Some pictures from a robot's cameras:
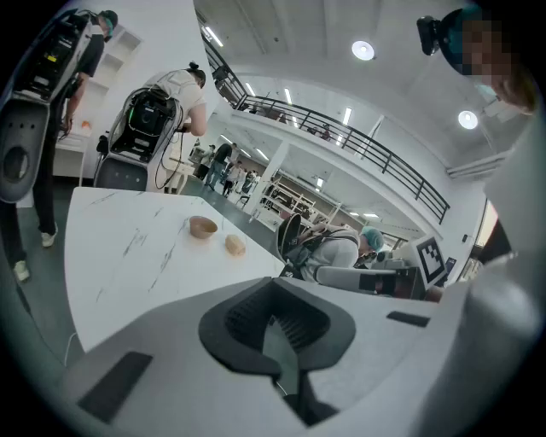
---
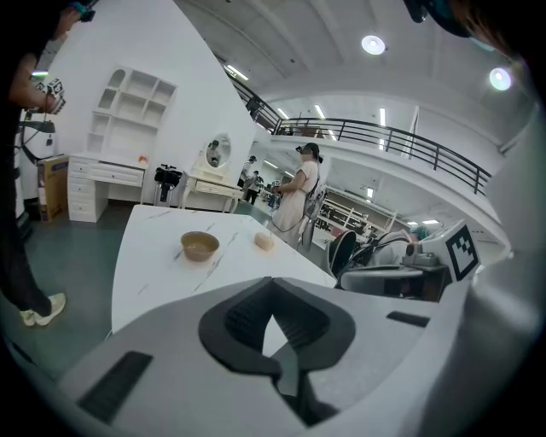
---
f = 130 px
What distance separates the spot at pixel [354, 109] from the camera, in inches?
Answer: 110.9
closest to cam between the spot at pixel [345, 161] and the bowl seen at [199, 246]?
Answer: bowl seen at [199, 246]
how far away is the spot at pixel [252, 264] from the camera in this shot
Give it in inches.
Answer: 17.3
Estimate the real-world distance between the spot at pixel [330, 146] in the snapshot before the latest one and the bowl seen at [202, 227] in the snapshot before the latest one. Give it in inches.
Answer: 147.4
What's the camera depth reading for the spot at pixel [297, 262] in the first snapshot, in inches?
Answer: 38.9
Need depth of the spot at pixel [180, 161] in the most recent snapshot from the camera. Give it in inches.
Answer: 66.9
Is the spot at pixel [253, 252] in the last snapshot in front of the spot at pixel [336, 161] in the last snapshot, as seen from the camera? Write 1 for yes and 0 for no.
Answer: 1
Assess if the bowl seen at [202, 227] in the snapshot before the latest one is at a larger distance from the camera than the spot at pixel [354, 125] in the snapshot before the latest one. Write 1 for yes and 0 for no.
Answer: 0
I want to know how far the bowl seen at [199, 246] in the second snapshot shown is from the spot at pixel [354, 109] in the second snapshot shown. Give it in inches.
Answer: 194.6
